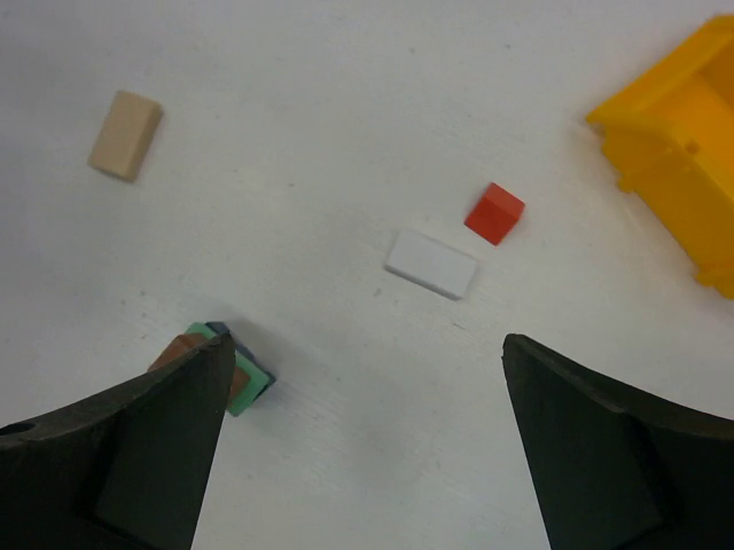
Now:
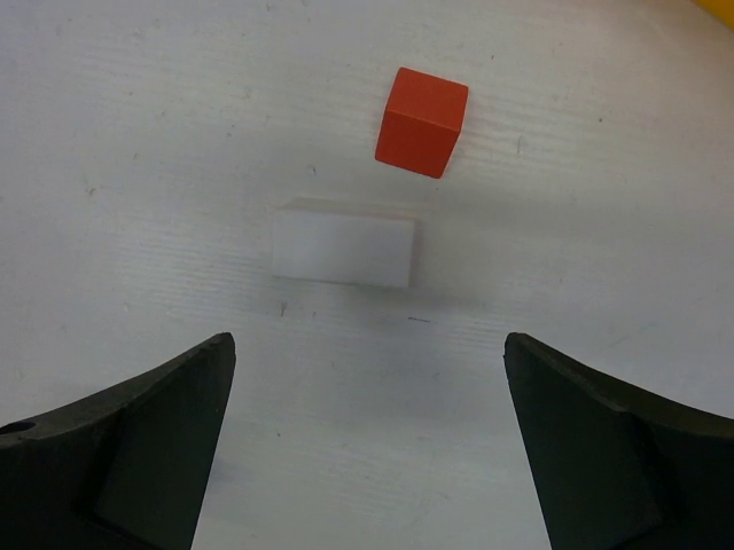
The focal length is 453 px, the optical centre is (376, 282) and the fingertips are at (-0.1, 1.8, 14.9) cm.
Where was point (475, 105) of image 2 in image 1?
[525, 216]
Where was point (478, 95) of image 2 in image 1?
[528, 212]
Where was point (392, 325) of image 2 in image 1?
[441, 326]
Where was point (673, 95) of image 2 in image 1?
[630, 246]
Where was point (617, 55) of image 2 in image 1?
[605, 217]
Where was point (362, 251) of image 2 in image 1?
[443, 267]
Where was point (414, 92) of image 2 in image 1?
[497, 195]
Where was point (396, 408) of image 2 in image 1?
[425, 384]
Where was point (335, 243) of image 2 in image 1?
[429, 258]
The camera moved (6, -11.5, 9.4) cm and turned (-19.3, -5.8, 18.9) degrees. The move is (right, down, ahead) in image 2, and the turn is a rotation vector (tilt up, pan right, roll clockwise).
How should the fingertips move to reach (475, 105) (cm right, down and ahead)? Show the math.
Match in image 1: (525, 216)
Lens distortion: small
With the camera's turn undone = (525, 216) rotated by (19.3, 5.8, -18.9) degrees = (539, -23)
Shift in y = -23 - 105 = -128 px
Pixels from centre = -23 - 282 = -305 px
Depth = (focal length * move down - pixels from centre * move ahead) / shift = (453 * (-11.5) - (-305) * 9.4) / (-128) = (-5209.5 - (-2867)) / (-128) = -2342.5 / (-128) = 18.3 cm
Right of the camera = (x - centre x) * depth / focal length = (475 - 376) * 18.3 / 453 = 4.0 cm
Down from the camera = (y - centre y) * depth / focal length = (105 - 282) * 18.3 / 453 = -7.2 cm
From the fingertips = (right, down, depth) - fingertips = (4.0, -7.2, 18.3) - (-0.1, 1.8, 14.9) = (4.1, -9.0, 3.4) cm
If I closed now, would that point be between the fingertips? no
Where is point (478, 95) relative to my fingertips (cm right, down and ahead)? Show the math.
Match in image 1: (528, 212)
Lens distortion: small
With the camera's turn undone = (528, 212) rotated by (19.3, 5.8, -18.9) degrees = (542, -30)
Shift in y = -30 - 95 = -125 px
Pixels from centre = -30 - 282 = -312 px
Depth = (focal length * move down - pixels from centre * move ahead) / shift = (453 * (-11.5) - (-312) * 9.4) / (-125) = (-5209.5 - (-2932.8)) / (-125) = -2276.7 / (-125) = 18.2 cm
Right of the camera = (x - centre x) * depth / focal length = (478 - 376) * 18.2 / 453 = 4.1 cm
Down from the camera = (y - centre y) * depth / focal length = (95 - 282) * 18.2 / 453 = -7.5 cm
From the fingertips = (right, down, depth) - fingertips = (4.1, -7.5, 18.2) - (-0.1, 1.8, 14.9) = (4.2, -9.3, 3.3) cm
If I closed now, would that point be between the fingertips? no
